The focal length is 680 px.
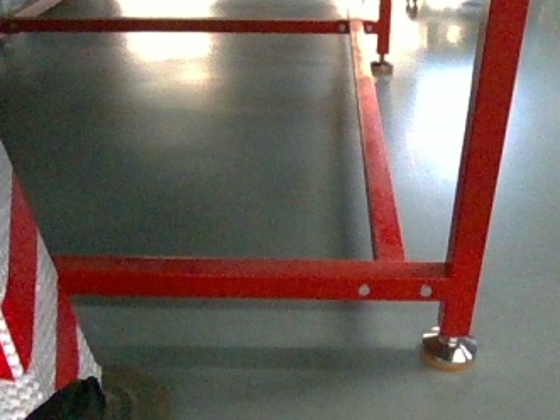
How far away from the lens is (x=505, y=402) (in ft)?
2.86

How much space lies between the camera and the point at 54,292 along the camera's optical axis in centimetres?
70.9

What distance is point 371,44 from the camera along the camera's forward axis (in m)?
2.21

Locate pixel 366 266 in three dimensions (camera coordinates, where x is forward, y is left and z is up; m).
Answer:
(0.889, -0.113, -0.075)

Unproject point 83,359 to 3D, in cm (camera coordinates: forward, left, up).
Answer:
(76.7, 22.0, -16.9)

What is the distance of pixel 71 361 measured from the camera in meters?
0.72

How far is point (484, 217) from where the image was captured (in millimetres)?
827

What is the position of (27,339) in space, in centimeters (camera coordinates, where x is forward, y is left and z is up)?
(60.2, 22.1, -11.5)

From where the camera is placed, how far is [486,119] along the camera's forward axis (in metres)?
0.76

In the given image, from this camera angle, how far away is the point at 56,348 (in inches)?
26.56

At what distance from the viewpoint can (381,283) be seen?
0.88 metres

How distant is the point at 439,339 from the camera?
937mm
